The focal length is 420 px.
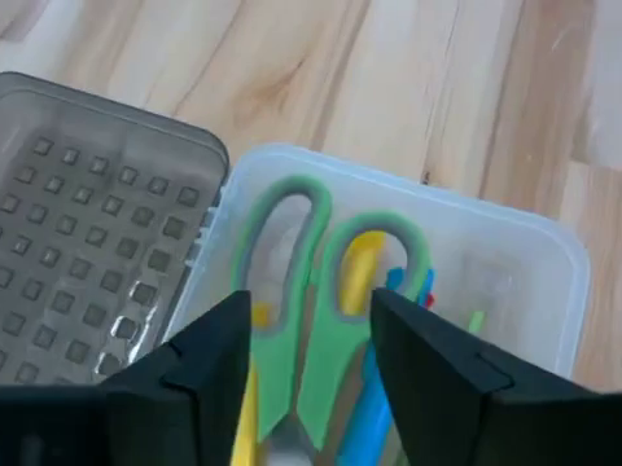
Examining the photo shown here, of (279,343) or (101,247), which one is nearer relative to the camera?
(279,343)

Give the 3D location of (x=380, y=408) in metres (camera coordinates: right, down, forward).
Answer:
(0.025, 0.064, 0.154)

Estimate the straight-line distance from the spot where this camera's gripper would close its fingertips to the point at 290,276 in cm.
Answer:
5.4

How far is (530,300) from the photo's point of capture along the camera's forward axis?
16.8 cm

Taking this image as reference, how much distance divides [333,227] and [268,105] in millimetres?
84

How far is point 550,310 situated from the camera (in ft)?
0.533

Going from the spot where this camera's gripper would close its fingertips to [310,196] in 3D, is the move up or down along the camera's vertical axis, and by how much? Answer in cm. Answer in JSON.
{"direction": "up", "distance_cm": 3.5}

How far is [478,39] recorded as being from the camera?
0.223m

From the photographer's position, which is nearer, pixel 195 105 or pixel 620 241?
pixel 620 241

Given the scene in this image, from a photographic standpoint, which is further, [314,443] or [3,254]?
[3,254]

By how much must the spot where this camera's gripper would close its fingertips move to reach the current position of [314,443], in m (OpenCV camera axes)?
(0.000, 0.054, 0.037)

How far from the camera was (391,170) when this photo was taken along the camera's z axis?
20.2 centimetres

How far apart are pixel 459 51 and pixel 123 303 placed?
0.205 meters

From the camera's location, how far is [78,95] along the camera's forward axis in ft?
0.626

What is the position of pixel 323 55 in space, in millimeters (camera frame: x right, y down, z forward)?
(6, -95, 226)

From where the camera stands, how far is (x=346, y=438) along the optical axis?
0.153 meters

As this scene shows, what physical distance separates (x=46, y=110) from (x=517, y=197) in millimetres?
226

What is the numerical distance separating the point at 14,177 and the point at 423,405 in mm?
214

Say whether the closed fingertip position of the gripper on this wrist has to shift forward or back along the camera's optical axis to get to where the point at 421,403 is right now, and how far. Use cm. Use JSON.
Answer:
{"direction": "back", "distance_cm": 3.1}

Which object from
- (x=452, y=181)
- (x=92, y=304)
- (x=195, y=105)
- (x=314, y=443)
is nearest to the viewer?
(x=314, y=443)

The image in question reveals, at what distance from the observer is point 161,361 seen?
0.065m

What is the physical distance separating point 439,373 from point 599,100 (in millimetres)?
197

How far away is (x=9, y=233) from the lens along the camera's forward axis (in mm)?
189

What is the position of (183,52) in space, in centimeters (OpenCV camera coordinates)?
(-7.2, -10.2, 23.2)

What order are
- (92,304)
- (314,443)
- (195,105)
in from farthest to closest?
1. (195,105)
2. (92,304)
3. (314,443)

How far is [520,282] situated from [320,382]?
8.5 centimetres

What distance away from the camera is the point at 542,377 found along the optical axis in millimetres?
65
